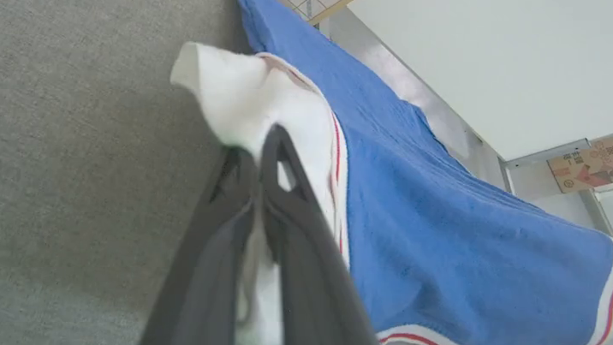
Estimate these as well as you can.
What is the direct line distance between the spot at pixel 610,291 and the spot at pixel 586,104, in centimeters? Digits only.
135.1
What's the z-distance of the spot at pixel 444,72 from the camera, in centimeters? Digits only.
137.2
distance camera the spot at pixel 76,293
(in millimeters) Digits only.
170
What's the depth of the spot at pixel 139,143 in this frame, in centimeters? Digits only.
20.8
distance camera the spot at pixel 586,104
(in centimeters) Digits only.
148.2
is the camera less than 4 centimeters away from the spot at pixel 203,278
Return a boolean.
false
